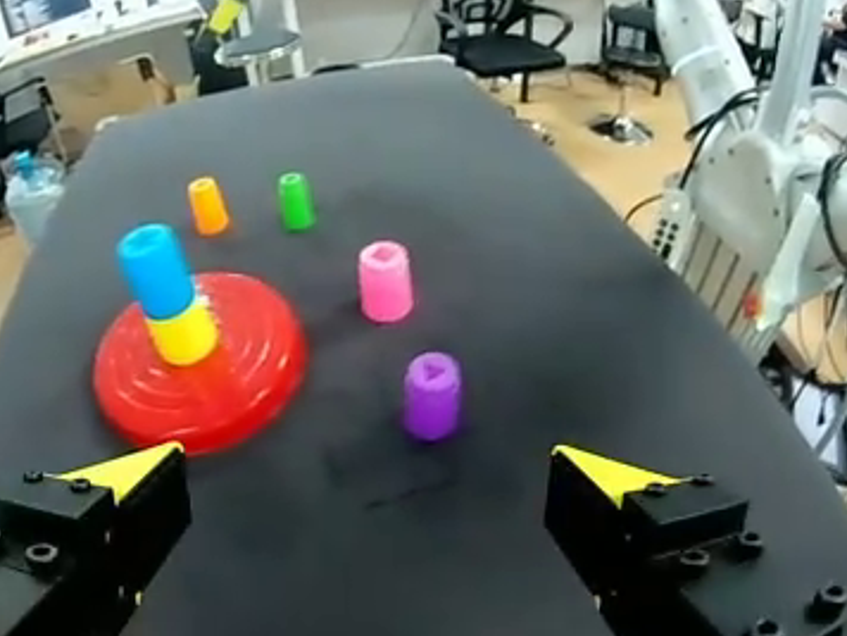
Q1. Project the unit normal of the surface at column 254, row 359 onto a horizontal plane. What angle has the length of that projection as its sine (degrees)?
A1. 3

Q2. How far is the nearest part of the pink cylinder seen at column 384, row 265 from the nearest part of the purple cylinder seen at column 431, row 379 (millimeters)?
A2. 91

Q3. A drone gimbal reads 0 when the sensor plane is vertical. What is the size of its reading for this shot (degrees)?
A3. 45

